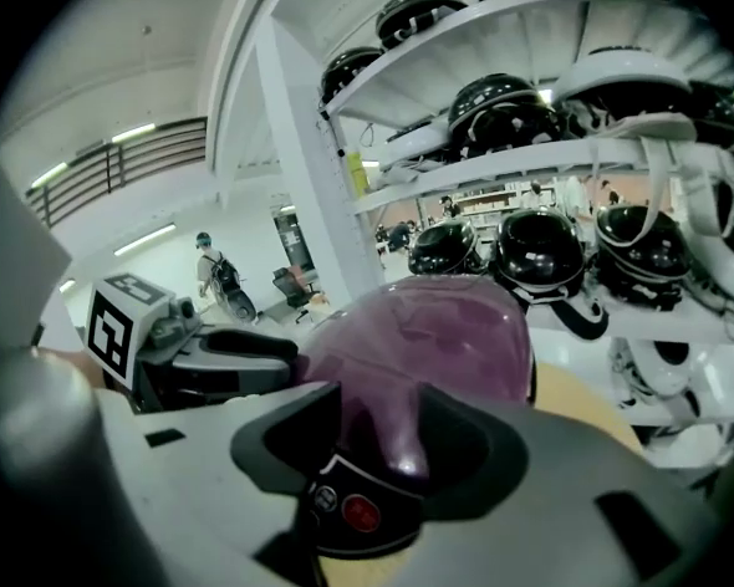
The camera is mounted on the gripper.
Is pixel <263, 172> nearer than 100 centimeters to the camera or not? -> no
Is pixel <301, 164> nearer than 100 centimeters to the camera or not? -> yes
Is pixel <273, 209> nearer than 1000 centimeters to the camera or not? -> yes
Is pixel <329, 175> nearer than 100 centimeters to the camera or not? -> yes
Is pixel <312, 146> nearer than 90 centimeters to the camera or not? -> yes
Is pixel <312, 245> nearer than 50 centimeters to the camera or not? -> no
